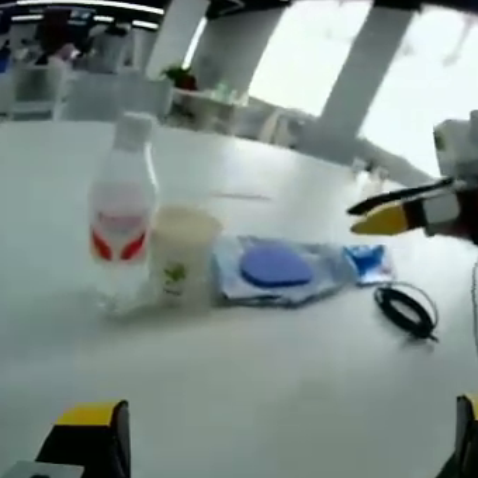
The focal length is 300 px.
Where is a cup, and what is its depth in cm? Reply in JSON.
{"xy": [184, 232], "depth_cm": 26.0}
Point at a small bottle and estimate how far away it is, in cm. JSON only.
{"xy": [124, 189], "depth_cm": 19.0}
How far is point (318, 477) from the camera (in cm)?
19.6
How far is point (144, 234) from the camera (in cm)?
22.0
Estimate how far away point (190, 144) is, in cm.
82.6
